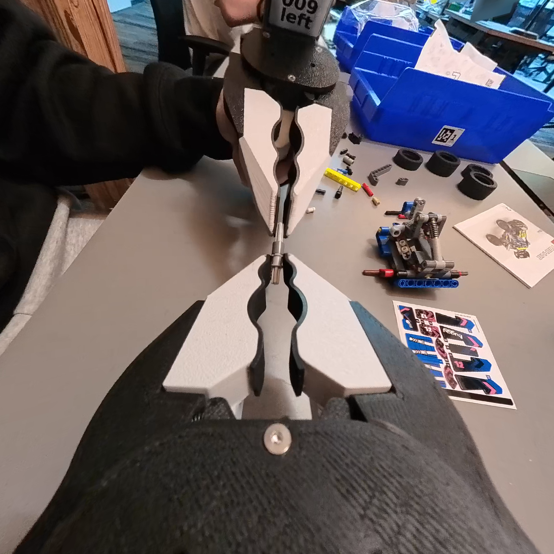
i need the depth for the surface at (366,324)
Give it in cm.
8.4cm
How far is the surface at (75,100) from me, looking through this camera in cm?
22.2cm
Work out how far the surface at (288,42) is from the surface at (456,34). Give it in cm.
388.2cm
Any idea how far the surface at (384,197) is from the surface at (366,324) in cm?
28.8cm
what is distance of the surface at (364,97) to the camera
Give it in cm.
41.3cm
